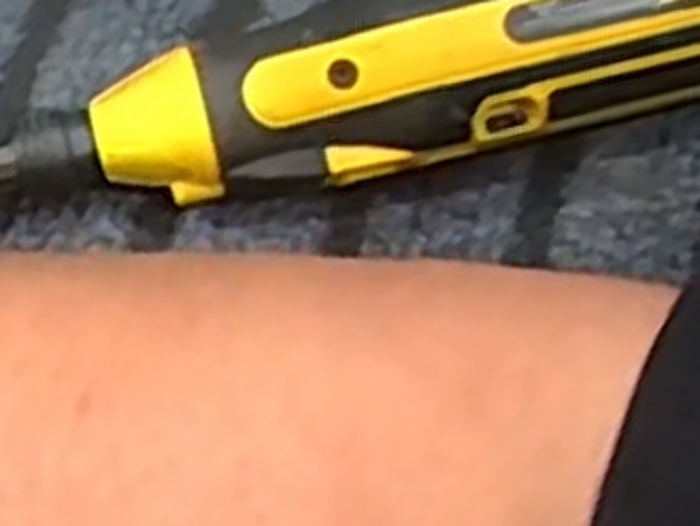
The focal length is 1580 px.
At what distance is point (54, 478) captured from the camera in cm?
18.7

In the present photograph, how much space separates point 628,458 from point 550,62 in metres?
0.100

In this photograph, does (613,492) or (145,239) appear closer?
(613,492)

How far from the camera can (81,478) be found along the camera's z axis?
18.7cm

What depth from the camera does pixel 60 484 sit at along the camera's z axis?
0.187 meters

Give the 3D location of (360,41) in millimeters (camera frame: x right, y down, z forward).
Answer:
(2, -40, 283)

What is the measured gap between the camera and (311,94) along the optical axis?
284mm

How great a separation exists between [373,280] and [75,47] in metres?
0.122

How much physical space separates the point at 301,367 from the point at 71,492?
0.032 metres

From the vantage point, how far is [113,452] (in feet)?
0.616

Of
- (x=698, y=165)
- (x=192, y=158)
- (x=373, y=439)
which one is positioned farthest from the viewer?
(x=698, y=165)

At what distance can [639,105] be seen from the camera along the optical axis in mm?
301

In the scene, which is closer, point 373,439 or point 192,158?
point 373,439

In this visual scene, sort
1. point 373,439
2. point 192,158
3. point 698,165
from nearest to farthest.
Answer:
1. point 373,439
2. point 192,158
3. point 698,165

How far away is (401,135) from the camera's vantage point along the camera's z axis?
0.949 feet

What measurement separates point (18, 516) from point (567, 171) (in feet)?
0.529

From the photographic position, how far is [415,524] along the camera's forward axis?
0.193m

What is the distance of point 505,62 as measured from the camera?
283 millimetres

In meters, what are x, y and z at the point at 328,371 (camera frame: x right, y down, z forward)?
(-0.003, 0.013, 0.195)

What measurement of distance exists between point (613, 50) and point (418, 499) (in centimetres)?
12.1

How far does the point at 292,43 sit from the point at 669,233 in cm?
8.4

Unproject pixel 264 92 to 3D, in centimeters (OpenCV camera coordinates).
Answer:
(-1.5, -3.1, 28.4)
